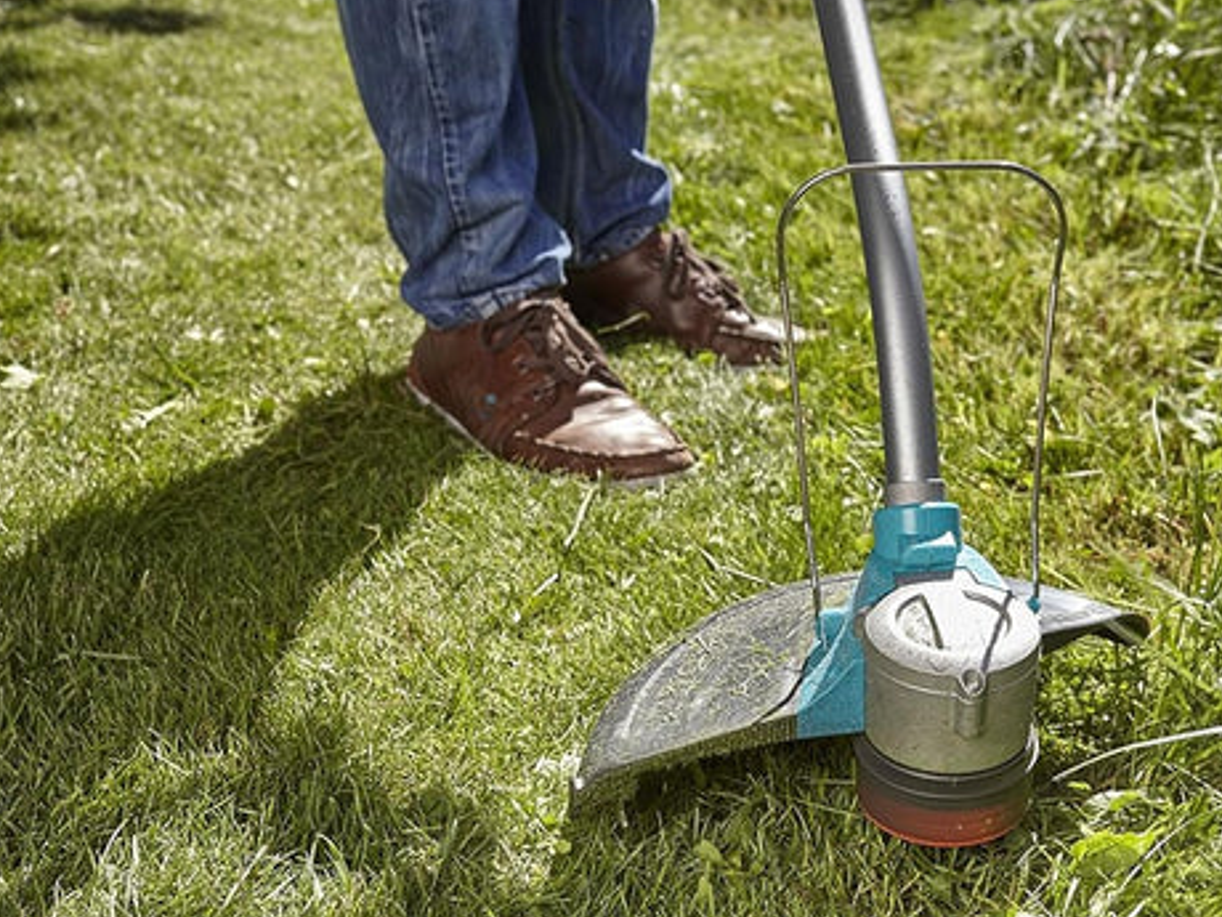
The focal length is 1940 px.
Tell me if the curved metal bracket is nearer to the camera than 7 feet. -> Yes.
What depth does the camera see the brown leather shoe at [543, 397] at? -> 5.0 feet.
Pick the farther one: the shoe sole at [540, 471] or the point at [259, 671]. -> The shoe sole at [540, 471].
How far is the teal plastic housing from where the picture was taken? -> 3.5 feet.
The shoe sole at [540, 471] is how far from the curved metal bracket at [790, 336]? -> 1.7 feet.
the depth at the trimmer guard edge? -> 3.8 feet.
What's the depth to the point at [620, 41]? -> 5.3 feet.
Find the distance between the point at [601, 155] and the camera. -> 5.5 feet.
